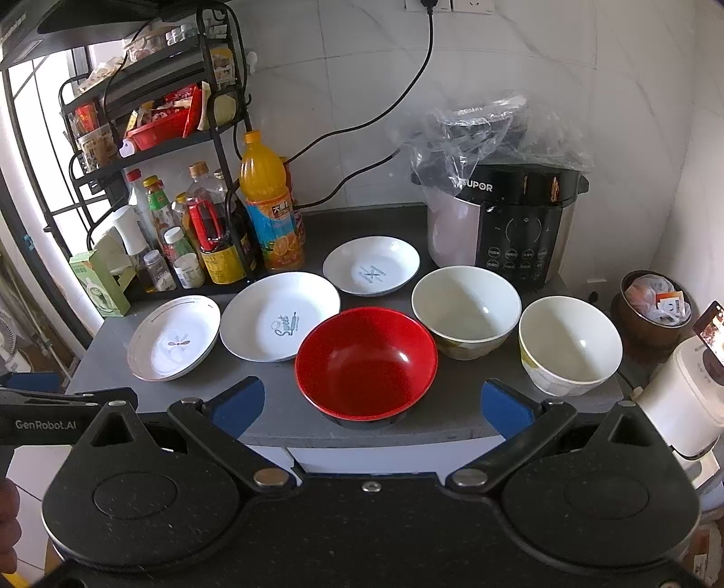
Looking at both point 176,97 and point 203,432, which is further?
point 176,97

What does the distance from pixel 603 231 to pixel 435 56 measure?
670 millimetres

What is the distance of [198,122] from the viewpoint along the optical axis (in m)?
0.447

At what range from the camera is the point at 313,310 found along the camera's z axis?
0.573m

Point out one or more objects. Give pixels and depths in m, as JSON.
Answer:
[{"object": "red bowl", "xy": [366, 362], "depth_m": 0.463}]

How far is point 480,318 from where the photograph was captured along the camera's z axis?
19.92 inches

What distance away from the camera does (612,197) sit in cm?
71.3

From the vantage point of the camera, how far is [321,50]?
51.5 centimetres

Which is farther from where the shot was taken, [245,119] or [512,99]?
[245,119]

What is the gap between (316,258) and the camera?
70.2 centimetres

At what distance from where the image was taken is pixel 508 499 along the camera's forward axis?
0.047m

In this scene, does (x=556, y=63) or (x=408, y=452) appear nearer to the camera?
(x=408, y=452)

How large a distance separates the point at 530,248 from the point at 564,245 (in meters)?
0.101

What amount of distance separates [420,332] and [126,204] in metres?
0.805

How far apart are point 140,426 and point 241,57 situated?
2.282 ft

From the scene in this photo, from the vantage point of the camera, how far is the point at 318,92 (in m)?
0.577

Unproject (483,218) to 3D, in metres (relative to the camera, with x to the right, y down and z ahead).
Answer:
(0.160, -0.117, 0.452)

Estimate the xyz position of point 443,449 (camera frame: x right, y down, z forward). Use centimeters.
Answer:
(10.1, 20.9, 42.7)
